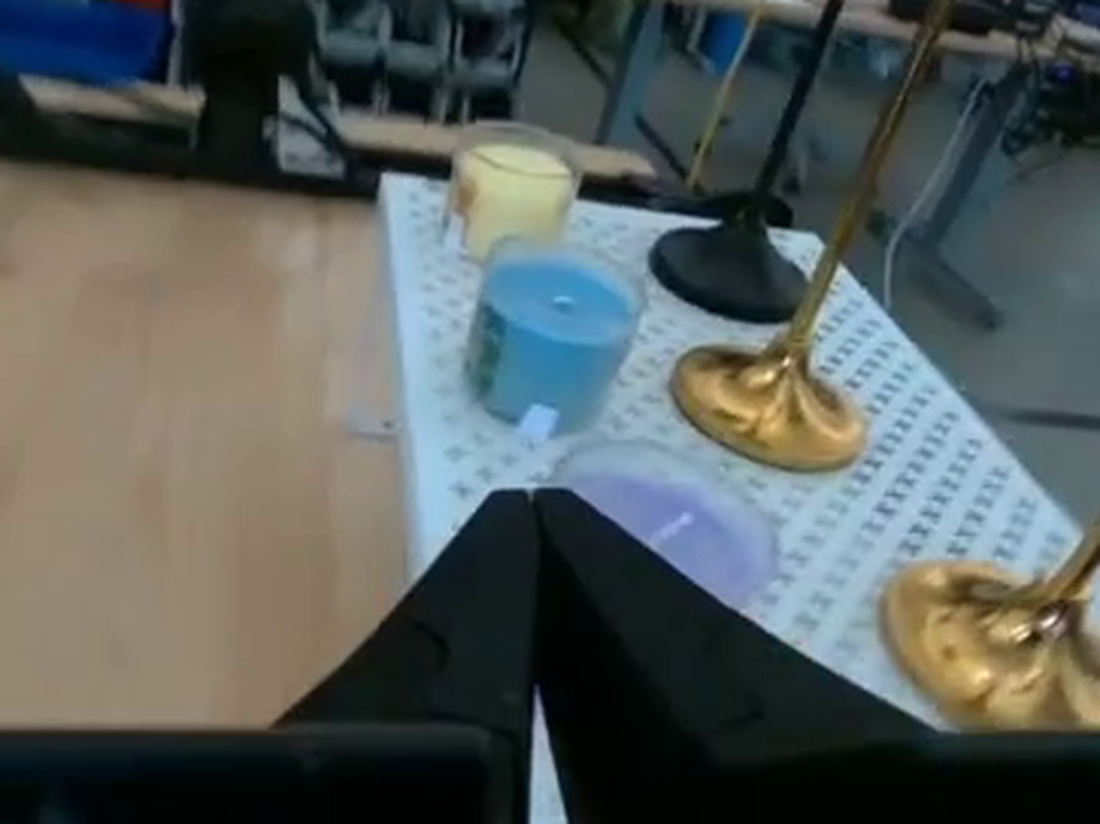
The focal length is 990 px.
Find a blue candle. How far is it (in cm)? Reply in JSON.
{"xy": [559, 310], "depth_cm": 29.4}
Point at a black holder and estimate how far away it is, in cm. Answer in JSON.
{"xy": [719, 265], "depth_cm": 40.1}
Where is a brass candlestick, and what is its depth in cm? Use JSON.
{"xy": [989, 637], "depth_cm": 24.3}
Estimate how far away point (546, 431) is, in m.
0.303
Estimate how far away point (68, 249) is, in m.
0.612
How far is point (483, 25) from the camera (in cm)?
244.3
